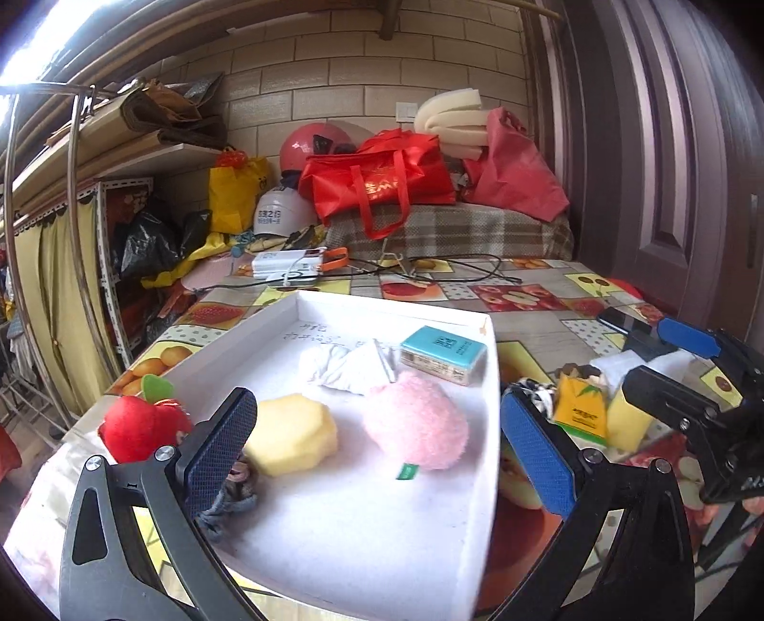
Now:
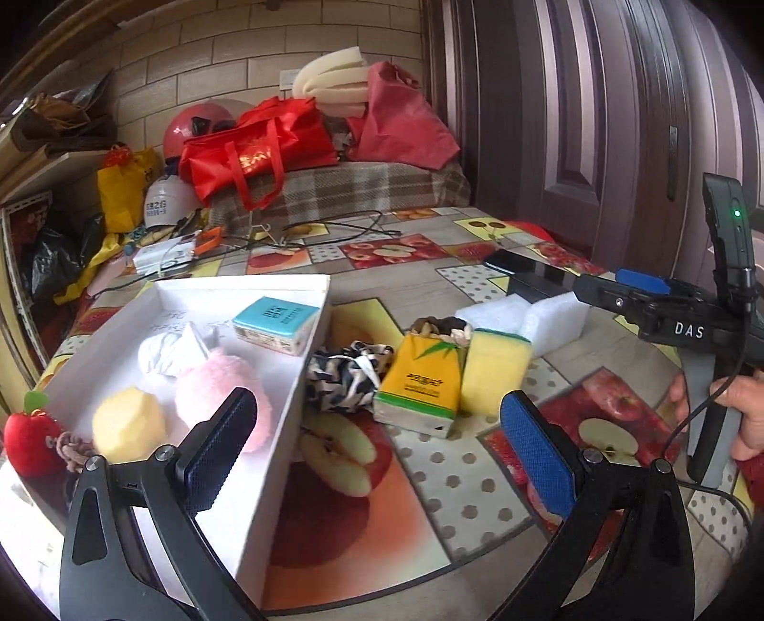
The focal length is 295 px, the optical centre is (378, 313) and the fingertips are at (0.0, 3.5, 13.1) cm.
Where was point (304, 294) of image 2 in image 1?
[462, 329]
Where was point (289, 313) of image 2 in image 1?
[460, 345]
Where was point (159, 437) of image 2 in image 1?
[333, 450]
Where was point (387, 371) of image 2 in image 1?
[556, 405]
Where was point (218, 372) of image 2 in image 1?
[423, 393]
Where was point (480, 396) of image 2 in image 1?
[621, 432]
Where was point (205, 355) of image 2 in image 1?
[387, 374]
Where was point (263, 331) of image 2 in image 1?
[436, 359]
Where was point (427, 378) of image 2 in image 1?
[586, 412]
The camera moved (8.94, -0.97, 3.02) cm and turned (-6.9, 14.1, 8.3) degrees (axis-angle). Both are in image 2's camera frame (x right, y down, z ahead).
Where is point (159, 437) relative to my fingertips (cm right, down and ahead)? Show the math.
Same point in image 1: (333, 450)
Lens distortion: too large to triangulate
Depth ≈ 14.9 cm
Right of the camera ≈ -15.2 cm
Down from the camera ≈ 8.6 cm
Offset = (right, down, depth) − fingertips = (-15.2, 8.6, 14.9) − (0.0, 3.5, 13.1) = (-15.2, 5.1, 1.8) cm
Would closing now pinch that exact spot? no
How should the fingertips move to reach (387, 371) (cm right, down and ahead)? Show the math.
Same point in image 1: (556, 405)
Lens distortion: too large to triangulate
Depth ≈ 19.9 cm
Right of the camera = (x − centre x) × depth / focal length = (387 − 378) × 19.9 / 295 = 0.6 cm
Down from the camera = (y − centre y) × depth / focal length = (371 − 313) × 19.9 / 295 = 3.9 cm
Offset = (right, down, depth) − fingertips = (0.6, 3.9, 19.9) − (0.0, 3.5, 13.1) = (0.6, 0.4, 6.8) cm
Would closing now pinch that exact spot? no
